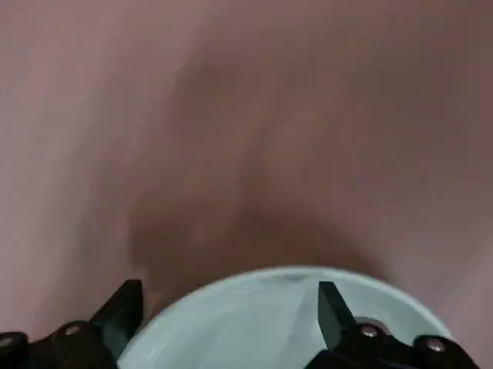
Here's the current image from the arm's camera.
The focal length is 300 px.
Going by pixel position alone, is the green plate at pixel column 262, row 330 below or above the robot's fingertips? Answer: Below
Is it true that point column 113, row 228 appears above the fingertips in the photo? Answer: Yes
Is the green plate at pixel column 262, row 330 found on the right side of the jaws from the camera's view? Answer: Yes
